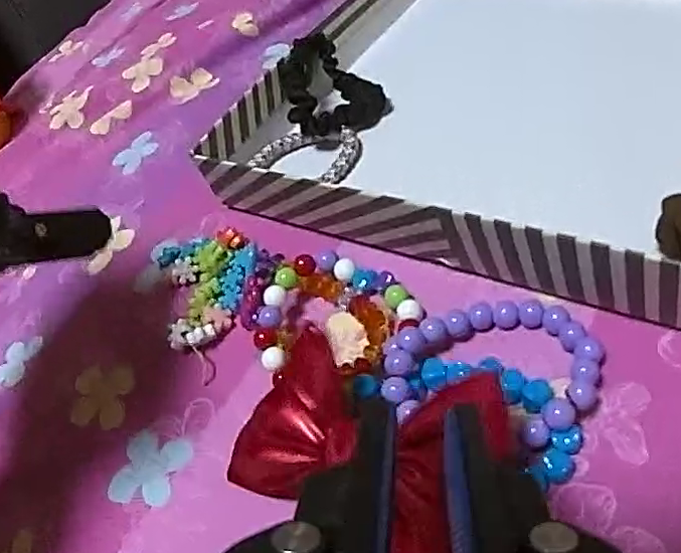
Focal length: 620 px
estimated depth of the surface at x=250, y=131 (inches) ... 12.7
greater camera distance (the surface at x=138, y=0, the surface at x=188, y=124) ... surface at x=138, y=0
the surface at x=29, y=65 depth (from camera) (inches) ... 48.4
